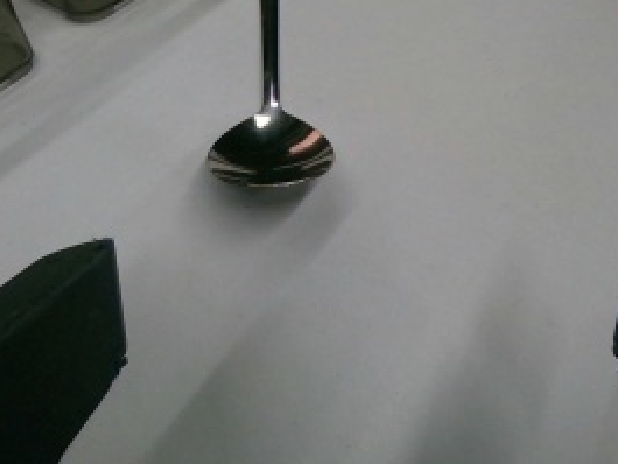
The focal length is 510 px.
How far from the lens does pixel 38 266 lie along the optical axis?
7.6 centimetres

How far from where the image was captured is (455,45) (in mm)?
202

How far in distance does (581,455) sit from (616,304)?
0.148 ft

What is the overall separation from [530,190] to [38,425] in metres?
0.147

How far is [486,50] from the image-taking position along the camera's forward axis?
20.2 centimetres

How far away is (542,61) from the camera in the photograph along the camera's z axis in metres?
0.199

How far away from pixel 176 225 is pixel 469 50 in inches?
5.39

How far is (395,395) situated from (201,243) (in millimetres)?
66

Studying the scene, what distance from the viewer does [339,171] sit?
161 mm

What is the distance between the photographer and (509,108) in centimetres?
18.2

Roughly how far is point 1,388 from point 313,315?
0.271 ft

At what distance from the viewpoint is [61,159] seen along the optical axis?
158 mm

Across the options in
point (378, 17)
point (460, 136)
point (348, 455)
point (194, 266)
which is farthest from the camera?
point (378, 17)

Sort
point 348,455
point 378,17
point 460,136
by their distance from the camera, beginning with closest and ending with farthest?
point 348,455 < point 460,136 < point 378,17

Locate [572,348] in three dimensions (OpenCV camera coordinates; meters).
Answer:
(0.069, 0.030, 0.130)

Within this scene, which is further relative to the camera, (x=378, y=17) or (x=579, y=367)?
(x=378, y=17)

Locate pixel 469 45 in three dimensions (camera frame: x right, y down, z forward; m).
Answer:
(0.066, -0.076, 0.203)

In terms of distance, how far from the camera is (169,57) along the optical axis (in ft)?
0.618

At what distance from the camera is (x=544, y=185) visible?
162 millimetres

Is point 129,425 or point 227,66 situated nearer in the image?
point 129,425

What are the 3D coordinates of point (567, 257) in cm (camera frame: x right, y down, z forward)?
(7.6, 0.8, 14.6)

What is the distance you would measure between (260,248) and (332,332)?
3.2 centimetres

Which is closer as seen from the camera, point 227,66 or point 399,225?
point 399,225
